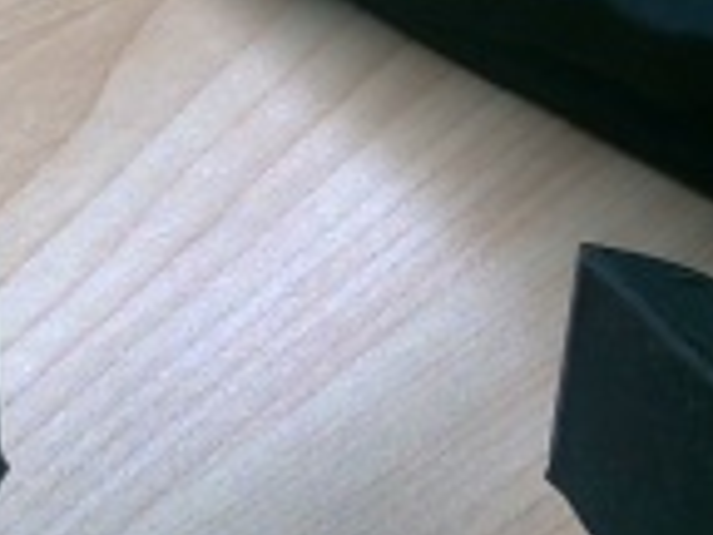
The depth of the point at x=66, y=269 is 0.164 metres.
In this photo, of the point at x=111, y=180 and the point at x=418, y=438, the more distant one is the point at x=111, y=180.
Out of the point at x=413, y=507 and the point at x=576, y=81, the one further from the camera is the point at x=576, y=81.
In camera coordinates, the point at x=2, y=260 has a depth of 0.164 metres.
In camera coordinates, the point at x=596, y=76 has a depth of 0.185 metres.
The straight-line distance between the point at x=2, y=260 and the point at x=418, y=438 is 0.070 metres.
